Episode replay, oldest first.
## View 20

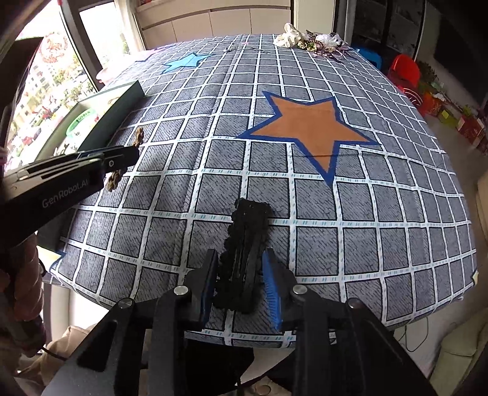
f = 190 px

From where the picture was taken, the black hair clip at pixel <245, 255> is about 12.4cm away.
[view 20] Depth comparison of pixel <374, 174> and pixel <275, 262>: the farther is pixel <374, 174>.
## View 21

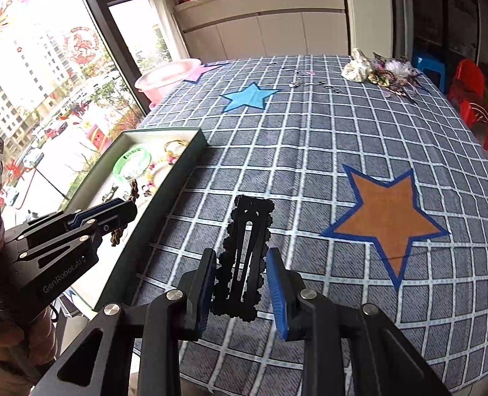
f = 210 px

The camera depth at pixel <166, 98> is 50.3cm.
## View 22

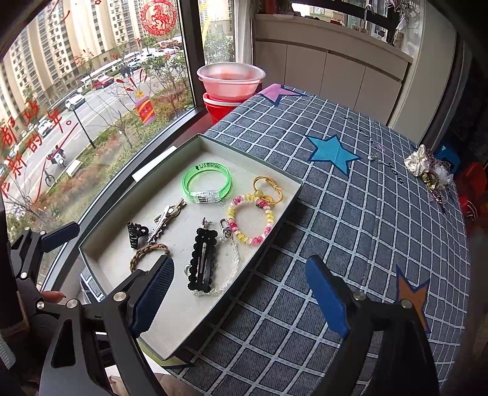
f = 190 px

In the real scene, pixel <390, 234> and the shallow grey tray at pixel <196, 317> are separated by 32.4cm, point to point.
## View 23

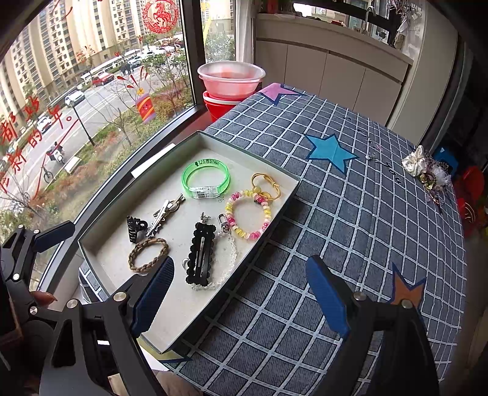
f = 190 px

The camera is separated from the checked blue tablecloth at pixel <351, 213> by 26.9cm.
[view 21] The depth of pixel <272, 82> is 42.4cm.
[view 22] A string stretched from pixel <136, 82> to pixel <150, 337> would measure 103.2cm.
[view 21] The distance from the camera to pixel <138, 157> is 35.3cm.
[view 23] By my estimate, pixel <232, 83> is 82.7cm from the camera.
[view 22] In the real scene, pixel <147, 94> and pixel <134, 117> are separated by 14.4cm, point to point.
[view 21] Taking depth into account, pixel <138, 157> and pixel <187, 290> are 34.3cm apart.
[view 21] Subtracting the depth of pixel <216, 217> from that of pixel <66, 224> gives -11.0cm.
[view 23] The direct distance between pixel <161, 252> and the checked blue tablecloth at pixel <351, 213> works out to 29.5cm.
